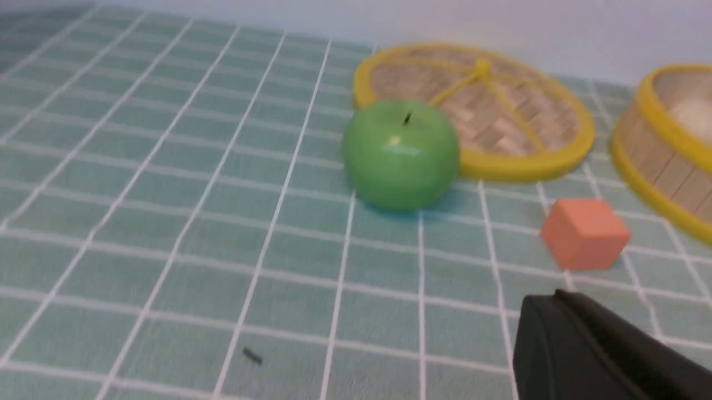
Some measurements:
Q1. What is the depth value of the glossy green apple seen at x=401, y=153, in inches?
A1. Approximately 11.8 in.

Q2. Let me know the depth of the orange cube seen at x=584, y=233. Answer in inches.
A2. I'd estimate 12.1 in.

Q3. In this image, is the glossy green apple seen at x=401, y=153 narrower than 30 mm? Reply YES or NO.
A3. NO.

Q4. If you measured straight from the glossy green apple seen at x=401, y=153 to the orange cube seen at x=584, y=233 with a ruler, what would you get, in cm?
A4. It comes to 12.3 cm.

